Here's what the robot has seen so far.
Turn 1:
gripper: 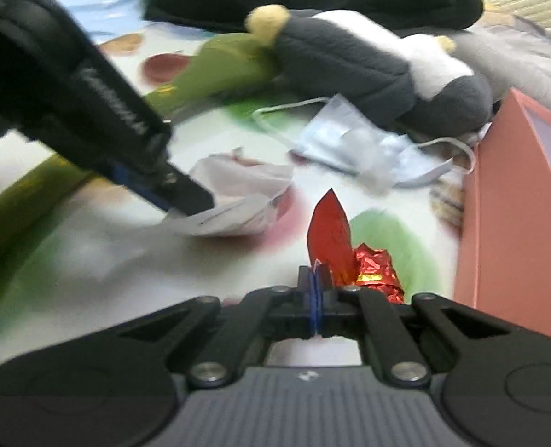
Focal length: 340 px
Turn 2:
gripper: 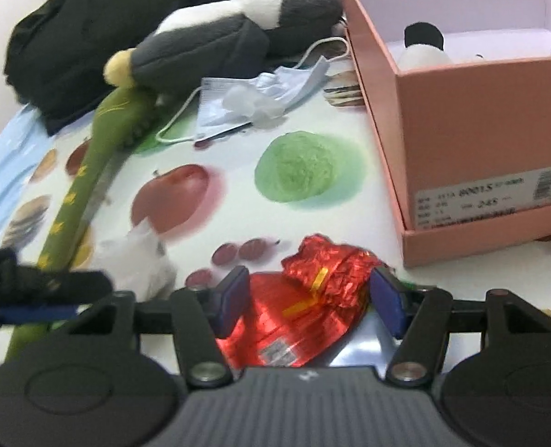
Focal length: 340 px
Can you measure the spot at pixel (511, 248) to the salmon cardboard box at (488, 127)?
Approximately 3.8 in
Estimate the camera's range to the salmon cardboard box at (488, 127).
Approximately 4.5 in
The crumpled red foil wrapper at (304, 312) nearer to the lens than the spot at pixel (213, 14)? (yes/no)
Yes
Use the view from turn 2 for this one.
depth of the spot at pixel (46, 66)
Approximately 19.2 in
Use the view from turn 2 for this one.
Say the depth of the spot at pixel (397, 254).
Approximately 7.8 in
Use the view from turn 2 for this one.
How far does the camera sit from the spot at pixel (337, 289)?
Approximately 5.7 in
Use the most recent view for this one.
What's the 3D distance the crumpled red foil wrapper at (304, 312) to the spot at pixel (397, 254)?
Approximately 3.3 in
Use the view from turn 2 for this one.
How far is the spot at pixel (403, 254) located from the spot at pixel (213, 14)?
Approximately 14.1 in
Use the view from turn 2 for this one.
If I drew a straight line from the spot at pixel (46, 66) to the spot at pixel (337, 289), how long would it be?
Approximately 25.9 in
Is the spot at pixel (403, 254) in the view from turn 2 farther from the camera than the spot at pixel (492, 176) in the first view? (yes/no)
No
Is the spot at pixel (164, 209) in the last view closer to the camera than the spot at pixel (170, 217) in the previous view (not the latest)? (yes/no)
No
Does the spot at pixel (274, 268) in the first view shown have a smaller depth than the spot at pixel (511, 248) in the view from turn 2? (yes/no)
No
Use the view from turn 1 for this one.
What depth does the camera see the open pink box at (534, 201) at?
Approximately 6.7 in
